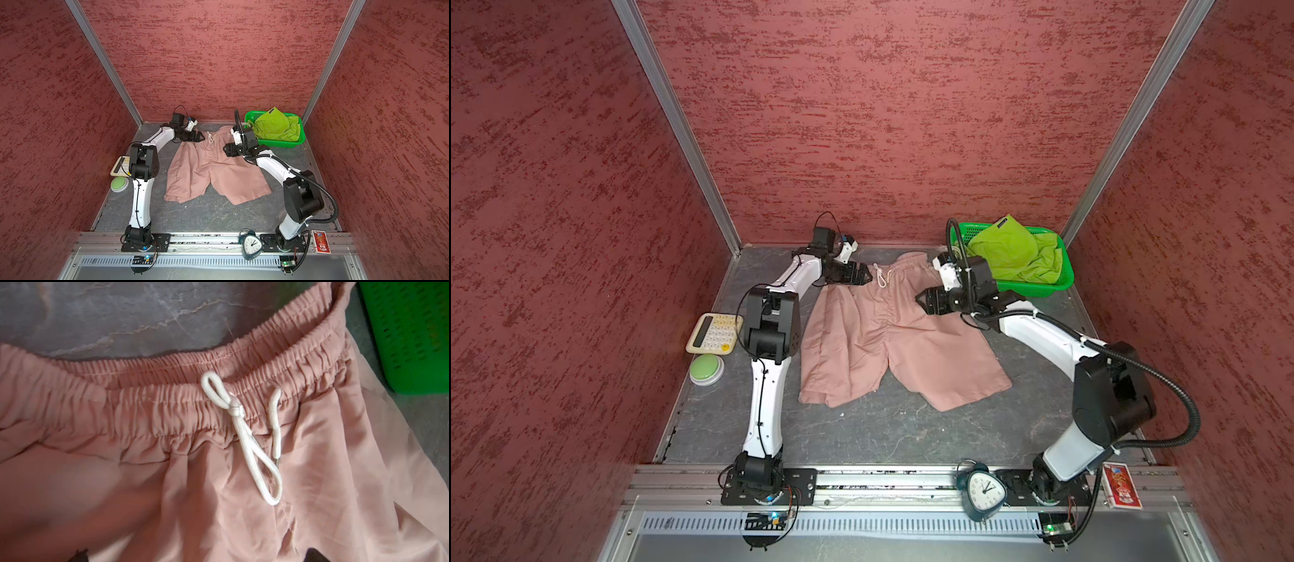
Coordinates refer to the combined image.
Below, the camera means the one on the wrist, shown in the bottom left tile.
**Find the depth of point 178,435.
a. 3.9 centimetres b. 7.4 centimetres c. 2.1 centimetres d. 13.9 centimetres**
d

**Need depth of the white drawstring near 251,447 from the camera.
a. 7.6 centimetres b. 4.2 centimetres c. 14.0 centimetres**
c

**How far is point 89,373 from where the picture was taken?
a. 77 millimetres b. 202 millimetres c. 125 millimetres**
c

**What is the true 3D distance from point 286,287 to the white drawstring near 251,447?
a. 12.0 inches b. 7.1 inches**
b

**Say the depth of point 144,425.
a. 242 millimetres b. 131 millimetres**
b

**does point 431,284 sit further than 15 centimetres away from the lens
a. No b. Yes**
b

